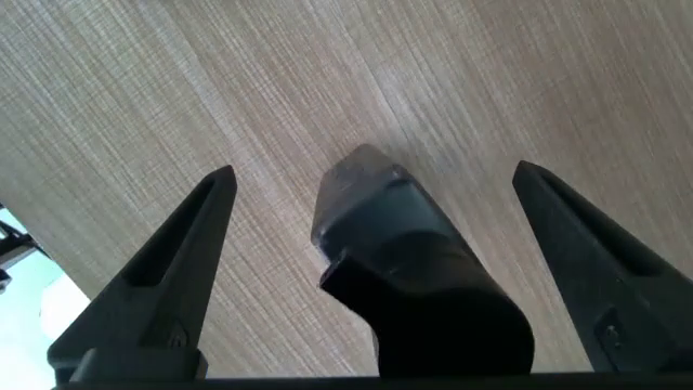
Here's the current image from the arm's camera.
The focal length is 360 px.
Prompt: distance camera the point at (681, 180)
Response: About 196 millimetres from the camera.

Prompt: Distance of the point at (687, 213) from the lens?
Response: It's roughly 200 millimetres from the lens.

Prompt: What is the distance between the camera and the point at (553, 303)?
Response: That's 207 millimetres.

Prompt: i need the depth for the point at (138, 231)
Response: Around 185 millimetres.

